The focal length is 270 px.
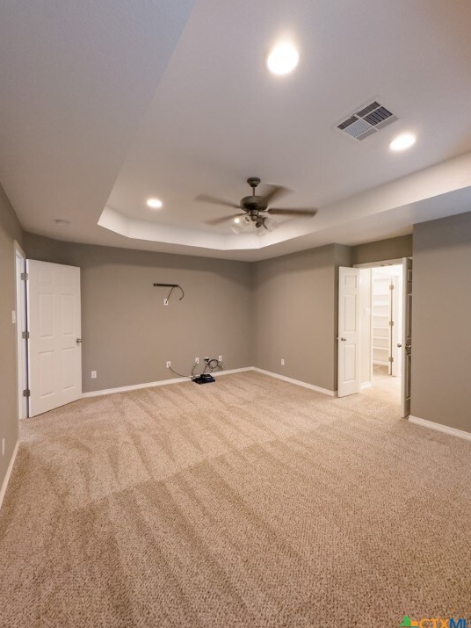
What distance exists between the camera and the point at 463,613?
4.45 ft

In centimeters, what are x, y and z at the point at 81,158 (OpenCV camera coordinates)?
(-111, -113, 198)

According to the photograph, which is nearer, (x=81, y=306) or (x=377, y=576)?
(x=377, y=576)

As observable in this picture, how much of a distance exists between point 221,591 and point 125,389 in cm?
393

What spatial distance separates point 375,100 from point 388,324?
5504mm

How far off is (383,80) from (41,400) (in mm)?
4981

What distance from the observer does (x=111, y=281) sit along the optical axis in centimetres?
478

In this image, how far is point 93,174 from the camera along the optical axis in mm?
2212

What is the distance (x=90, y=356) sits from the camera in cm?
463

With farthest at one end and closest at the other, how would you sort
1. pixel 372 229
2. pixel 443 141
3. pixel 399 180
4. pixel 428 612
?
1. pixel 372 229
2. pixel 399 180
3. pixel 443 141
4. pixel 428 612

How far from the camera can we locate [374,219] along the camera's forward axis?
3247 millimetres

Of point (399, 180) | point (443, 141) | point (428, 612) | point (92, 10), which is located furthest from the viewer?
point (399, 180)

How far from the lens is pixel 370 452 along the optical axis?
2.81 m

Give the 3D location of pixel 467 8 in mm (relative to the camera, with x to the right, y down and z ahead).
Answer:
(1055, -1386, 1194)

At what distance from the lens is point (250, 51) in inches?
55.5

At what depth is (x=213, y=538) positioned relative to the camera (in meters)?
1.80

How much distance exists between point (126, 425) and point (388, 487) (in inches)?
116

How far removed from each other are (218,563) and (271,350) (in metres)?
4.43

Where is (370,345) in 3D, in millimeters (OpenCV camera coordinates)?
(2578, 600, 5138)

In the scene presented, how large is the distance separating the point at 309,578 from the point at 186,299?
4.62 m

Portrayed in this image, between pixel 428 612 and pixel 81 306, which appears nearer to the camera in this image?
pixel 428 612

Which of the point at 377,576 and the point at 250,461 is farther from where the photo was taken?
the point at 250,461

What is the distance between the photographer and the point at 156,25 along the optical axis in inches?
40.7
